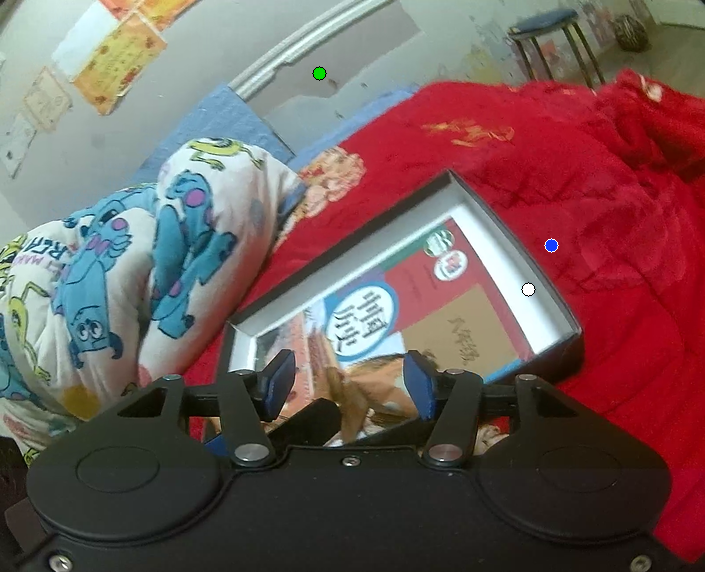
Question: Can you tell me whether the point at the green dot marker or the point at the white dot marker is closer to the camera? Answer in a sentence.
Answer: Looking at the point at the green dot marker and the point at the white dot marker, what sits nearer the lens is the point at the white dot marker.

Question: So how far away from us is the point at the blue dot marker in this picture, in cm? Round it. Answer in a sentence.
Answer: Measured from the camera, the point at the blue dot marker is 21 cm away.

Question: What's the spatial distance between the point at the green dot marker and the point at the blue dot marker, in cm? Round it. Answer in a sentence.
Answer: A string stretched from the point at the green dot marker to the point at the blue dot marker would measure 114 cm.

